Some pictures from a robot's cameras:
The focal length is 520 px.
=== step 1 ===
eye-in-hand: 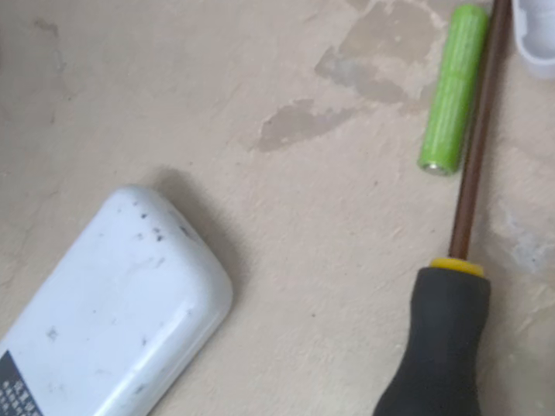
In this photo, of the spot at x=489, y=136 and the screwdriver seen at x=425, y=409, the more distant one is the spot at x=489, y=136.
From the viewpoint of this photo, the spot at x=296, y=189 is 0.166 m away.
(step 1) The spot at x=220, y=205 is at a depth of 0.180 m.
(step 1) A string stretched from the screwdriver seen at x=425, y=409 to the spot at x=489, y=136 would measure 0.071 m.
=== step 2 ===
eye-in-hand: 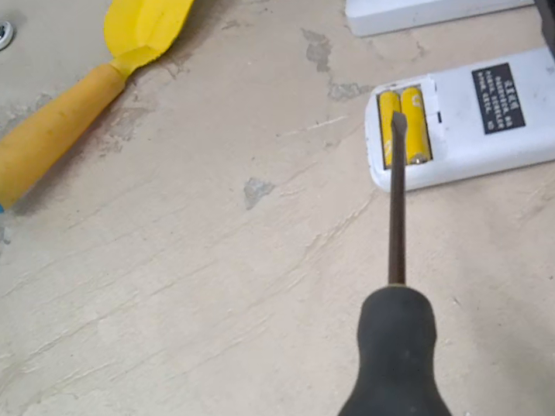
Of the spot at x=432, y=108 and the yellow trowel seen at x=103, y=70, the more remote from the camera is the yellow trowel seen at x=103, y=70.
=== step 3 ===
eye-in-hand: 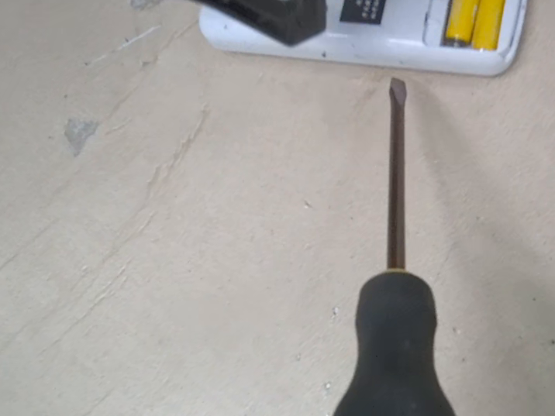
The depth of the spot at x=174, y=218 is 0.235 m.
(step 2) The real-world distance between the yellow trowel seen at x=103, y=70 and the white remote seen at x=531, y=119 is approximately 0.253 m.
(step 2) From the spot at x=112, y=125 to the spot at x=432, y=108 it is 0.200 m.
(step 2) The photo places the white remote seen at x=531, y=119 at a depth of 0.205 m.
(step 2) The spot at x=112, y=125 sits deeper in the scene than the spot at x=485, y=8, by 0.073 m.
